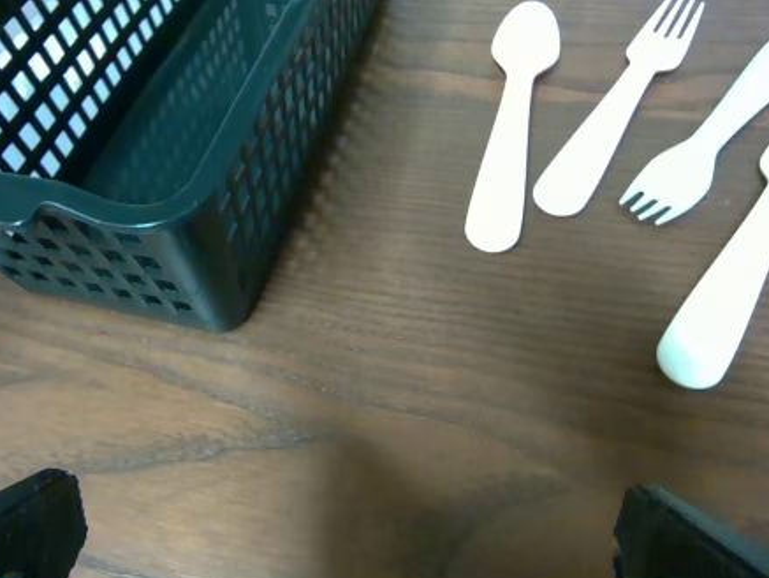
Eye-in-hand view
Based on this photo, does the end effector appear right of the black basket located at column 94, row 127? Yes or no?
Answer:
Yes.
Left or right: which way does the white plastic fork located at column 699, row 342 travel to reach the black basket located at column 94, row 127 in this shot?
Answer:
left
If the gripper travels 300 millimeters the way it's pointing, do its fingertips stop short of the point level with the white plastic fork located at column 699, row 342? Yes or no?
Answer:
No.
quick one: in the image, would the black basket located at column 94, row 127 go down or up to get to the white plastic fork located at column 699, row 342?
Answer:
down
